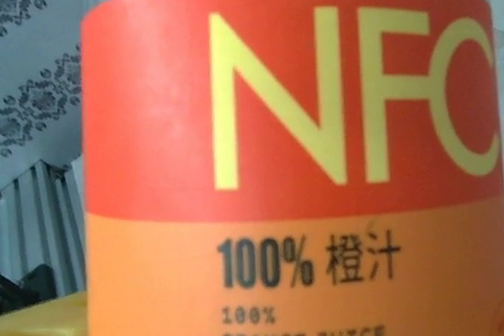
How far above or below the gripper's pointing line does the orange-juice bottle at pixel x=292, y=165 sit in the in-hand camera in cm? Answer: Up by 4.5 cm
